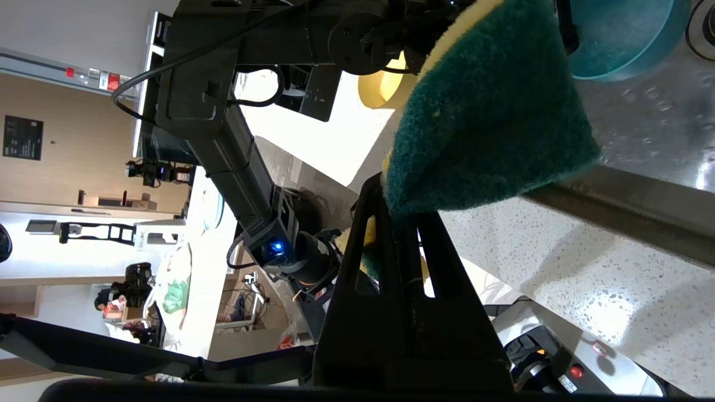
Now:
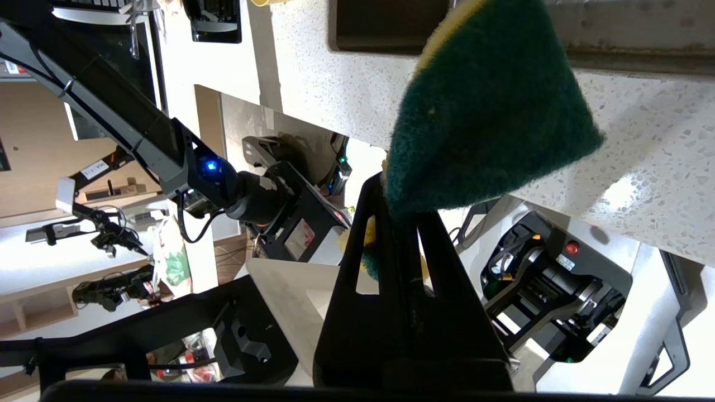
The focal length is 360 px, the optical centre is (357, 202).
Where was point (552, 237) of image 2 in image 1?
[557, 356]
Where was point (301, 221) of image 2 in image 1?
hidden
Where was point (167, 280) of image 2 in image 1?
[163, 305]
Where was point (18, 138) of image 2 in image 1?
[59, 134]
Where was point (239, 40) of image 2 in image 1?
[325, 119]
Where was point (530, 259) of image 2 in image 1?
[532, 372]
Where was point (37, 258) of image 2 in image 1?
[31, 250]
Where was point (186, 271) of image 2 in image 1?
[184, 301]
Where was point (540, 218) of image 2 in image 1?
[549, 333]
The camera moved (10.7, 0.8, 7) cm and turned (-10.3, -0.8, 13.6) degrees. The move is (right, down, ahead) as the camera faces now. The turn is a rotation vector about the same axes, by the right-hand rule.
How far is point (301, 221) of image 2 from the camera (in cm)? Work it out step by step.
Match in image 1: hidden, so can't triangulate
Depth by eye ≈ 62.3 cm
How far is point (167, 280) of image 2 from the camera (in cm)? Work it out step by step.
Match in image 1: (163, 305)
Lens distortion: small
Without the rotation = (163, 305) rotated by (10.3, 0.8, -13.6) degrees = (198, 277)
Shift in x = 198 − 167 = 31 px
Pixels from centre = 198 − 357 = -159 px
Depth = (focal length × move right − pixels from centre × move ahead) ÷ shift = (360 × 10.7 − (-159) × 7) ÷ 31 = (3852 − (-1113)) ÷ 31 = 4965 ÷ 31 = 160.2 cm
